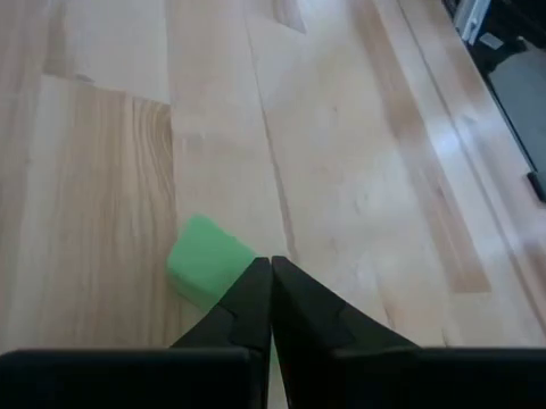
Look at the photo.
Q: I'd like to know which is nearer the camera: the surface at column 443, row 263 or the surface at column 121, row 324.
A: The surface at column 121, row 324 is closer to the camera.
Q: From this vantage point, how far off is the surface at column 338, row 56? Give it in centimetres.
A: 22.9 cm or so.
Q: What depth would a depth sensor at the camera report for the surface at column 17, row 85? Give it in centimetres.
A: It's roughly 10.6 cm from the lens.
Q: which is deeper the surface at column 329, row 194 or the surface at column 94, row 93
A: Farther: the surface at column 329, row 194
Q: Depth estimate for the surface at column 206, row 97, please. Give it in centimetres.
A: It's about 15.0 cm away.
Q: Measure the straight-line distance from the surface at column 94, row 93 to the surface at column 121, row 324. Give it in centimetres.
A: Around 7.7 cm.
